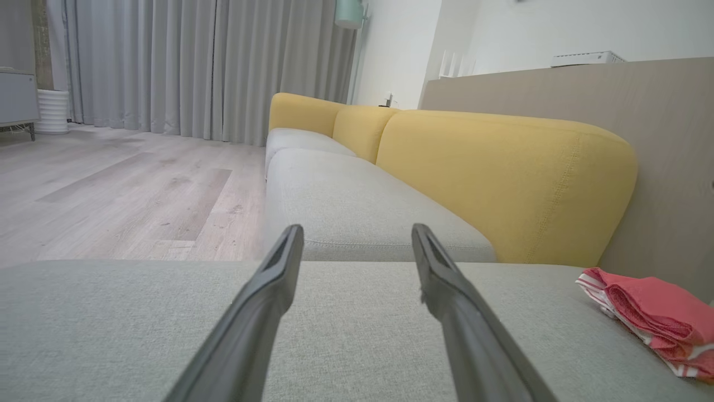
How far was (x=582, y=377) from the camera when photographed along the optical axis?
0.252m

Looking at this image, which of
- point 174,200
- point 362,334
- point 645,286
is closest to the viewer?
point 362,334

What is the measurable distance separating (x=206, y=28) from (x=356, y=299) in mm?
3622

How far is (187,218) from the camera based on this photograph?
1.236m

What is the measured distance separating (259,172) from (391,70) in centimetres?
138.8

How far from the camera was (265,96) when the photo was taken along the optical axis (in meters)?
3.234

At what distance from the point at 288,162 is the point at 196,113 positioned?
2646 mm

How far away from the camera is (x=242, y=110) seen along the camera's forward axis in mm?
3215

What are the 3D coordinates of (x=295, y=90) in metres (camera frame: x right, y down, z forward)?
(-0.745, -1.492, 3.304)

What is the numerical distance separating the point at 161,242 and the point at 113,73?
2909mm

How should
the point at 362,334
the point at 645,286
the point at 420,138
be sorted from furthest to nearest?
the point at 420,138, the point at 645,286, the point at 362,334

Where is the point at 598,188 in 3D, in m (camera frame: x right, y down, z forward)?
(0.584, -0.057, 0.637)

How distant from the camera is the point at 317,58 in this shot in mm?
3263

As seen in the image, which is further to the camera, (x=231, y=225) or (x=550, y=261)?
(x=231, y=225)

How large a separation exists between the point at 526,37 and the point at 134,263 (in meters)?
1.819

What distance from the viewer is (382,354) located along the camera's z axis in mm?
241

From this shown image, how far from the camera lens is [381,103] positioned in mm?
2434

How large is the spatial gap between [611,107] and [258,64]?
3.294m

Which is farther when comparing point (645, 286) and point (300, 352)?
point (645, 286)

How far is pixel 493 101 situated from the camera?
122.6cm

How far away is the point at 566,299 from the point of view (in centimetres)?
40.2

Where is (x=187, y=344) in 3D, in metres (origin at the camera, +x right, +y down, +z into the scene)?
(-0.140, 0.109, 0.220)
